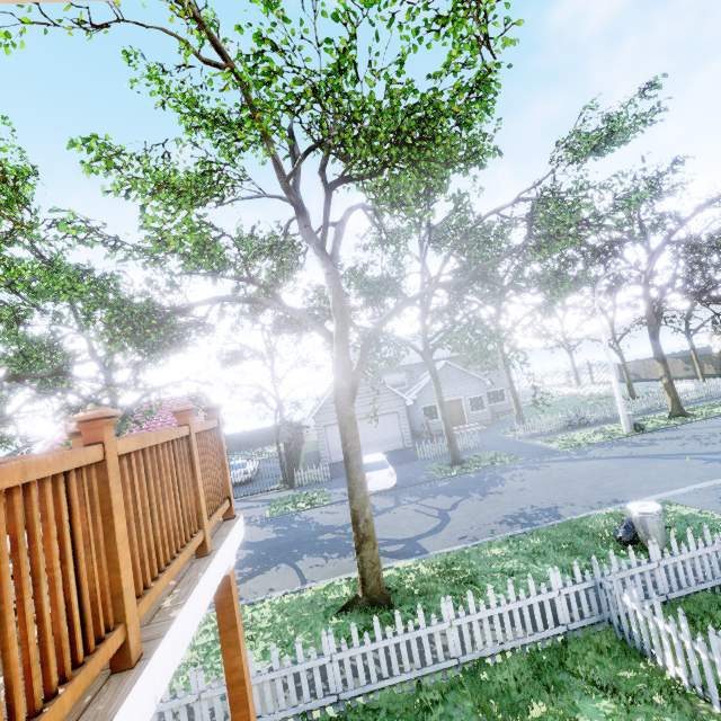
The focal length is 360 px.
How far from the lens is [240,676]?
3.15 m

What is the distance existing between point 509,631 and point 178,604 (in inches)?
248

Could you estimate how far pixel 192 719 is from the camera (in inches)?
236

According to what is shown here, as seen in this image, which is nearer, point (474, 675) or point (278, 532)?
point (474, 675)

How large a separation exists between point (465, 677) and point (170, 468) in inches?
242

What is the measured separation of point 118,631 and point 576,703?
6.45 m

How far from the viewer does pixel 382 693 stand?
5820mm

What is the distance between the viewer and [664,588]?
6.51 meters

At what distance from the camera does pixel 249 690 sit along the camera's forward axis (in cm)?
322

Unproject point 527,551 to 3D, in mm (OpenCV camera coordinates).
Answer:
(4336, 4949, 9344)

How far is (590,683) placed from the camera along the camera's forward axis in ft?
17.1

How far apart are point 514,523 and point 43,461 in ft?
41.6

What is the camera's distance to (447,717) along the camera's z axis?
17.0 ft

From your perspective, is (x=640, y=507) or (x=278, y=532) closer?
(x=640, y=507)

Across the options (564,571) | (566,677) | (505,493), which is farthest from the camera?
(505,493)

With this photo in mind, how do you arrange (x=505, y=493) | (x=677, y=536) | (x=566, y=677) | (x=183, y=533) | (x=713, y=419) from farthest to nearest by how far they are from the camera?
1. (x=713, y=419)
2. (x=505, y=493)
3. (x=677, y=536)
4. (x=566, y=677)
5. (x=183, y=533)

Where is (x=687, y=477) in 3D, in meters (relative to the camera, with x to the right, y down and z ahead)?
(11.30, 4.03, 12.45)

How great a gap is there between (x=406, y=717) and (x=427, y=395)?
80.4 feet

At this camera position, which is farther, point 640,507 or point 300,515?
point 300,515

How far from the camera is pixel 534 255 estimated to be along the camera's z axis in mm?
11359

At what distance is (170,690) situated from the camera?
22.0 ft

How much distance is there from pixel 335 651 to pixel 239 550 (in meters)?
8.87

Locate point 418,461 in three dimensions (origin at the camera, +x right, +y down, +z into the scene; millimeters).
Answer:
(3493, 6070, 21703)
